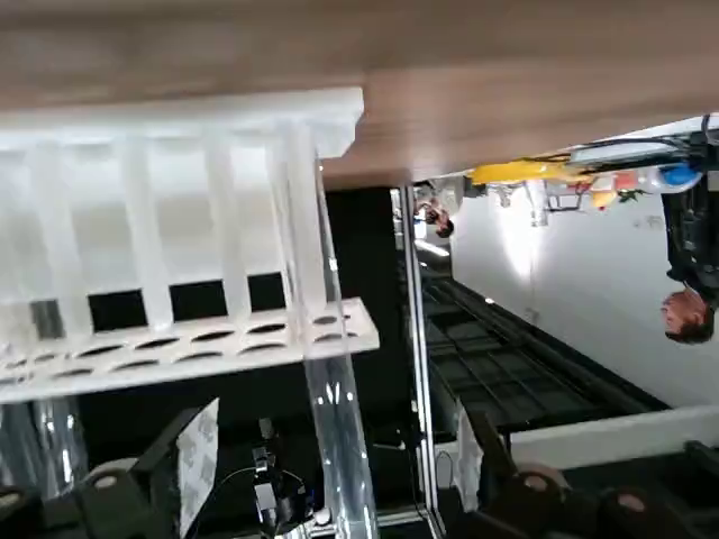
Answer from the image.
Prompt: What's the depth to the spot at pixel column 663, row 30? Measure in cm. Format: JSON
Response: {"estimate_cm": 12}

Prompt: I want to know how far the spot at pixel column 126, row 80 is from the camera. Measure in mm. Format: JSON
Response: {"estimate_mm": 113}

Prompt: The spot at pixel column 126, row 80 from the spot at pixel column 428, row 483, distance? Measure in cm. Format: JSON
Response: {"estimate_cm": 159}

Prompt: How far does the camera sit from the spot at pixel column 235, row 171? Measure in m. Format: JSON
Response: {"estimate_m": 0.19}

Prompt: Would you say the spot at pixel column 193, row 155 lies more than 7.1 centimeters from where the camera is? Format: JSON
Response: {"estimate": true}

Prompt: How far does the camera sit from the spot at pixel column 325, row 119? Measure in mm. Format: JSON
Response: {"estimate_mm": 148}

